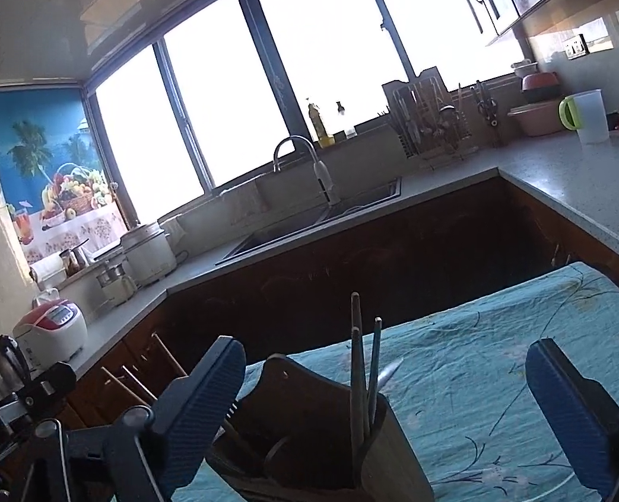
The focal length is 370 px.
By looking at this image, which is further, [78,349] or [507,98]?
[507,98]

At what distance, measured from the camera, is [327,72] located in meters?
1.77

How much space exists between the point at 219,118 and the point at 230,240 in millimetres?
720

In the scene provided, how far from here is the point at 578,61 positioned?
102.5 centimetres

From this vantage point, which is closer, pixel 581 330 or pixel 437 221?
pixel 581 330

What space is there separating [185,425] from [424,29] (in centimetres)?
199.4

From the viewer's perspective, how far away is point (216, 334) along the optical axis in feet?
5.08

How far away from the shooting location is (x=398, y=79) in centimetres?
168.3

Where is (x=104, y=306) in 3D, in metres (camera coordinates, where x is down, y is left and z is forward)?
(0.297, 1.112, 1.719)

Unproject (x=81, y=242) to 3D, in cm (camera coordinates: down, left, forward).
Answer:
(-3.7, 138.7, 188.5)

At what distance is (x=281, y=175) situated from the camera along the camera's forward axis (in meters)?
1.80

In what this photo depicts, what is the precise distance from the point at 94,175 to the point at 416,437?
246.2 centimetres

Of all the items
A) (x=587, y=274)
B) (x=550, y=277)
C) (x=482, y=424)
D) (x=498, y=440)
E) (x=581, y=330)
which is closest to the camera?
(x=498, y=440)

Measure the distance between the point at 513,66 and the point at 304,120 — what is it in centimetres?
111.9

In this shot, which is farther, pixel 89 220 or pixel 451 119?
pixel 89 220

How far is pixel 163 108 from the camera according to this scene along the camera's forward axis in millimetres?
2061

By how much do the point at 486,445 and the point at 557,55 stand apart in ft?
5.50

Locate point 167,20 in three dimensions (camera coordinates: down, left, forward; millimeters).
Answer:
(-1401, 975, 1845)

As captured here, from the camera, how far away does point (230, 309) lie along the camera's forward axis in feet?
4.86

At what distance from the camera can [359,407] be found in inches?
7.52

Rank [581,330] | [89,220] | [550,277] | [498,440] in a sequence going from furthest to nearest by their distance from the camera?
1. [89,220]
2. [550,277]
3. [581,330]
4. [498,440]

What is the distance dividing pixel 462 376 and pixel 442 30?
1.79m

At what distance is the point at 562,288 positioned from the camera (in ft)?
1.39
